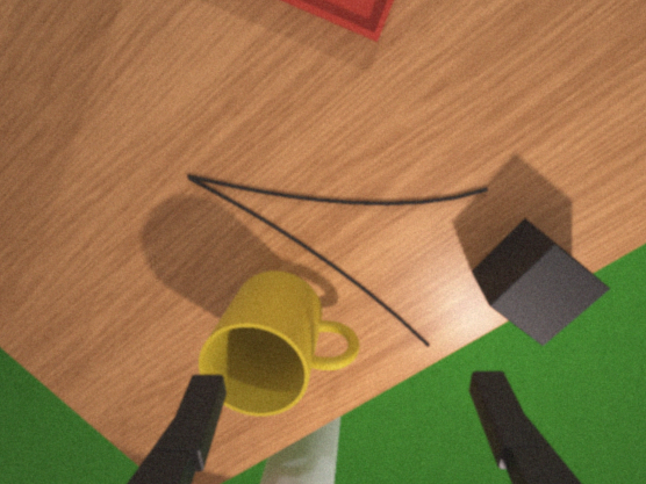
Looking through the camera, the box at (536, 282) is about 292 mm away.
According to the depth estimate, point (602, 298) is 1163 mm from the camera.
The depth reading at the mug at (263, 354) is 395 mm.
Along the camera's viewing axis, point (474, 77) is 305 mm out.
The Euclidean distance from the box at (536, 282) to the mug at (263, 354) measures 247 mm.
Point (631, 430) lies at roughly 1310 mm from the camera.
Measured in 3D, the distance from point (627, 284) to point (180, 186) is 1267 mm.
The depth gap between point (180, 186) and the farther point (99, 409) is 106 mm.
